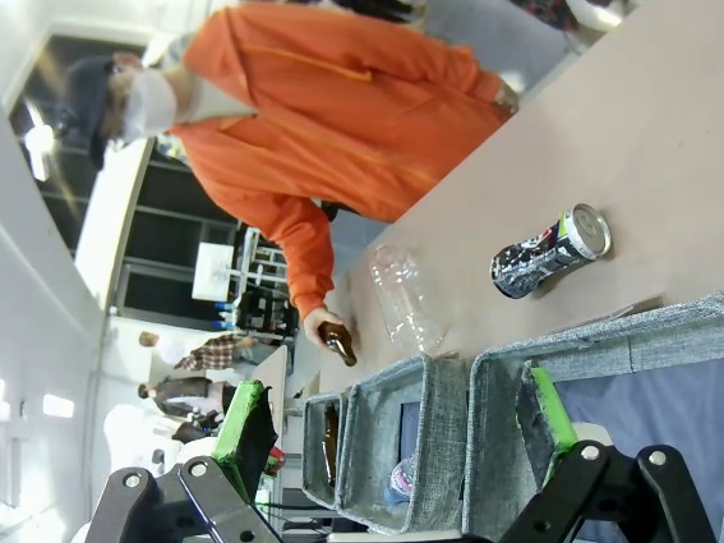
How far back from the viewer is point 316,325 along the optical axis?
3.391 ft

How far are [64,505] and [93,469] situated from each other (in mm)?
942

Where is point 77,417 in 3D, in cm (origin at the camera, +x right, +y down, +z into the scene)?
(-296.4, 148.9, 403.2)

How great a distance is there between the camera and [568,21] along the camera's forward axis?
4.850 feet

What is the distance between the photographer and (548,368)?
17.22 inches

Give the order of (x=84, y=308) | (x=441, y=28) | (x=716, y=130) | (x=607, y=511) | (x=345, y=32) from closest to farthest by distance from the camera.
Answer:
(x=607, y=511) < (x=716, y=130) < (x=345, y=32) < (x=441, y=28) < (x=84, y=308)

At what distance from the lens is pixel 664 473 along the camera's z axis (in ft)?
0.273

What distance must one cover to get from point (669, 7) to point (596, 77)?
0.405 ft

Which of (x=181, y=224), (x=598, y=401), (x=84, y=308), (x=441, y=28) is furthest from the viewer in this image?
(x=181, y=224)

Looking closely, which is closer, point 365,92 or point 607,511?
point 607,511

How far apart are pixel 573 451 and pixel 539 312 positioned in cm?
42.4

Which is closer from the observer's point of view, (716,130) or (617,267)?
(716,130)

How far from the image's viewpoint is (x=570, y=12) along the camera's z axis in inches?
57.67

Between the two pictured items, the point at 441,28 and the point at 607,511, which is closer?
the point at 607,511

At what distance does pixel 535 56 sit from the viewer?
1.953 meters

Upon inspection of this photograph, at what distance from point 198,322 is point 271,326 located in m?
1.090

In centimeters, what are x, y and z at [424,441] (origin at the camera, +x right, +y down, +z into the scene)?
(6.8, 18.7, 48.6)

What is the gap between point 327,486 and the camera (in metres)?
0.989

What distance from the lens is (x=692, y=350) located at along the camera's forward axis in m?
0.291

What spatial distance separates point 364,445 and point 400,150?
54.7 centimetres

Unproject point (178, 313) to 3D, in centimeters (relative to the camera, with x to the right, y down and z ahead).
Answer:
(-225.3, 50.9, 538.4)

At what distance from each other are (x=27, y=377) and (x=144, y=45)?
416.8 centimetres

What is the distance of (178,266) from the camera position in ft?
18.334
